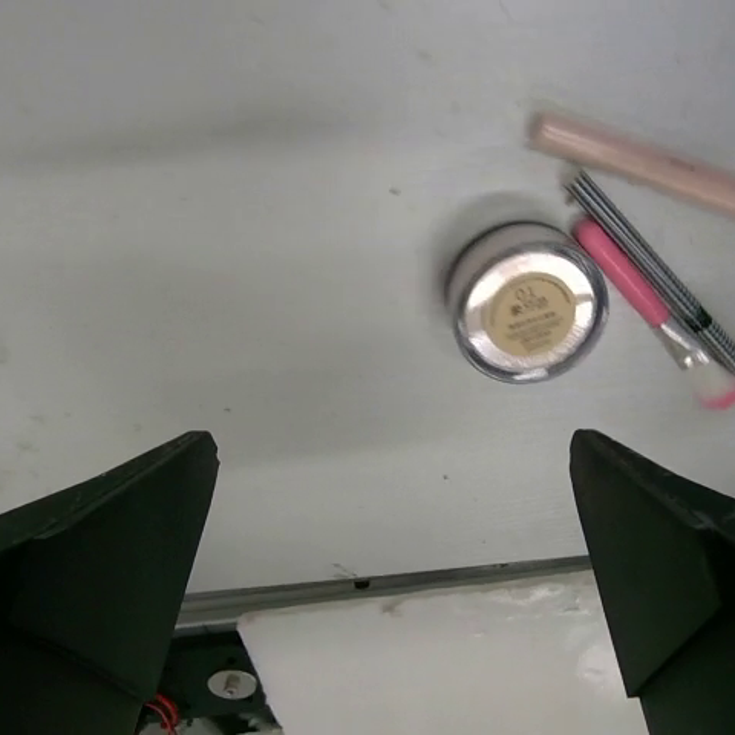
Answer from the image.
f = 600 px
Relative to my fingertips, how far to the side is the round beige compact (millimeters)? 50 mm right
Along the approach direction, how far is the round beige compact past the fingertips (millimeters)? 90 mm
